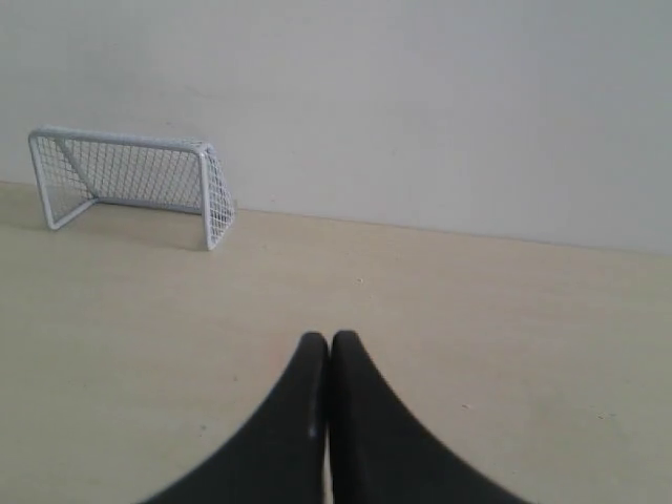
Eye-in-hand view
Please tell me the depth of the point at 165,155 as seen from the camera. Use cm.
roughly 64.9cm
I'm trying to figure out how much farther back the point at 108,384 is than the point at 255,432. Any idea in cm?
roughly 34.3cm
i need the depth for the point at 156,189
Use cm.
roughly 67.9cm
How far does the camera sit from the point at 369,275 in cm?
roughly 58.0cm
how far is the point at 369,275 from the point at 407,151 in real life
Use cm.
roughly 16.3cm
